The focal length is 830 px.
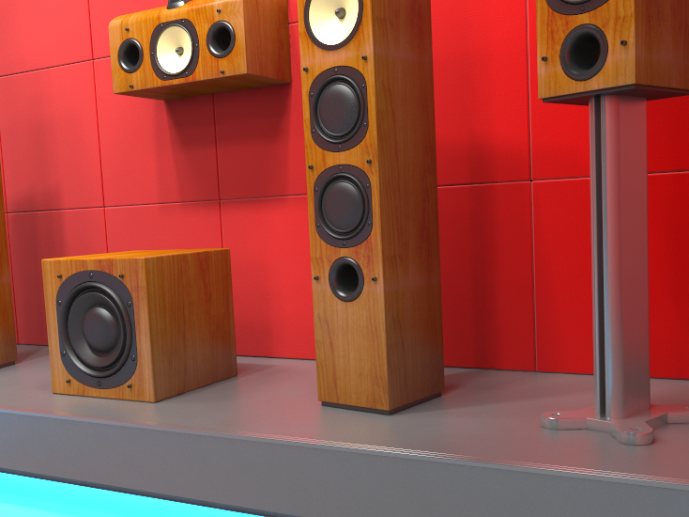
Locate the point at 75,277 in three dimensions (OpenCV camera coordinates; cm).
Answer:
(-69, 5, 212)

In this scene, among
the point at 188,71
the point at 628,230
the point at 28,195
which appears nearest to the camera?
the point at 628,230

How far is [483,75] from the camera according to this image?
2.20 meters

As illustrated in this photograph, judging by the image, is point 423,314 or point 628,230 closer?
point 628,230

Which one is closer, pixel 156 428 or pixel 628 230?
pixel 628 230

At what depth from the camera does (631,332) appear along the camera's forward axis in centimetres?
162

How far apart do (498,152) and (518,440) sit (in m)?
0.89

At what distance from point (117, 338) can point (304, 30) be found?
0.89m

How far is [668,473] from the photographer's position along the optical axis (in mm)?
1343

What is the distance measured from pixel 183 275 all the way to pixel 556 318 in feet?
3.18

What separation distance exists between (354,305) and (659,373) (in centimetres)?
80

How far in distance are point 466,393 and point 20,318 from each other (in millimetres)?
1918

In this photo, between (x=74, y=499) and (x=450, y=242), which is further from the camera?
(x=450, y=242)

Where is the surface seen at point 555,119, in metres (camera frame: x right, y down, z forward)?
(0.53, -0.35, 2.12)

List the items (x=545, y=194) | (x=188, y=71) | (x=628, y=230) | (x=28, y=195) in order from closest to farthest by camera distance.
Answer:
(x=628, y=230)
(x=545, y=194)
(x=188, y=71)
(x=28, y=195)

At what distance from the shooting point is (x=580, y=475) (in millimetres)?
1356

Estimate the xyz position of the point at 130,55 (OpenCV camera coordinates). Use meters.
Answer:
(-0.64, -0.61, 2.52)

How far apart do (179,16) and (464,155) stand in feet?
2.94

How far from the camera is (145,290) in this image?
6.61 feet

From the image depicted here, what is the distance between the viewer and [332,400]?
1894 millimetres

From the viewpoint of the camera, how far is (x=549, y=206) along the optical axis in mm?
2146

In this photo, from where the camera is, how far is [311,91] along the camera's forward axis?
1864 mm

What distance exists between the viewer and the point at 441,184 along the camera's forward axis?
2283 millimetres
